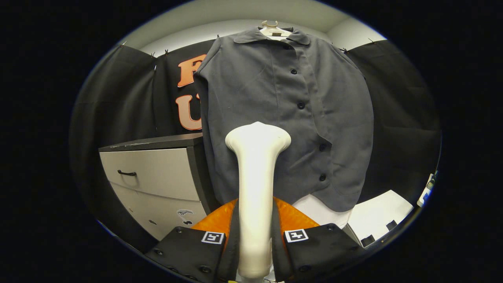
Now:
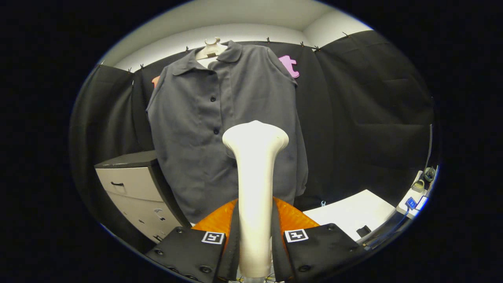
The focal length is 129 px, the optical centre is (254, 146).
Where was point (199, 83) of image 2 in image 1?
[273, 54]
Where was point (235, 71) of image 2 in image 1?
[310, 52]
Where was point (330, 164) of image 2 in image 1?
hidden
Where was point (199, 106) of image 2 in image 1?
[278, 75]
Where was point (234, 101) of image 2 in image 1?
[316, 78]
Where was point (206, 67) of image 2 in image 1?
[279, 41]
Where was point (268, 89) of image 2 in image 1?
[343, 76]
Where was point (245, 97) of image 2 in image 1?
[326, 78]
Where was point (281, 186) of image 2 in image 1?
[355, 175]
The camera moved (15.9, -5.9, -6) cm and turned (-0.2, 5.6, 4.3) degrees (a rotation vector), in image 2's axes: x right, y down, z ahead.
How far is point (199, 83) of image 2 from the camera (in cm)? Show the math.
Same point in image 1: (273, 54)
Lens distortion: too large to triangulate
Depth by eye: about 29.7 cm
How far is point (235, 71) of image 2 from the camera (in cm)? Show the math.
Same point in image 1: (310, 52)
Lens distortion: too large to triangulate
Depth by eye: about 30.4 cm
